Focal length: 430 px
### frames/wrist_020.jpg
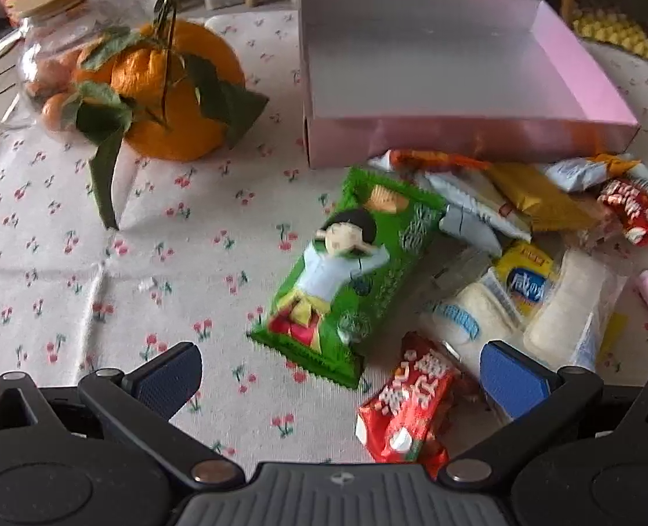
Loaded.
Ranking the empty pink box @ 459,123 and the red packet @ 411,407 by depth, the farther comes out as the empty pink box.
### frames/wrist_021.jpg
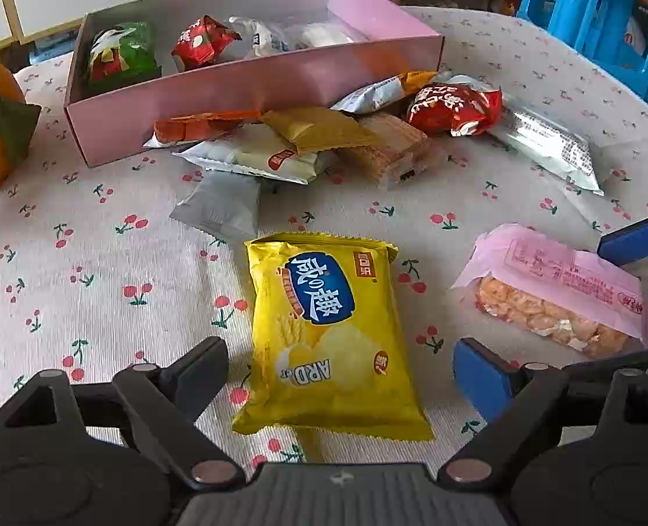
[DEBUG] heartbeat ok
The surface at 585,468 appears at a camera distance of 54mm.
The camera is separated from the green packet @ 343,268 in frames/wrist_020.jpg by 195mm.
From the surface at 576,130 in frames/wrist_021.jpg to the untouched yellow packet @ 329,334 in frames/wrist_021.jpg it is 258mm.
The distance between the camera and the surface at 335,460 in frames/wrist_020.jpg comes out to 193mm.
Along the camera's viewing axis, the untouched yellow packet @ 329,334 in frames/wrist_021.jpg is 147mm out.
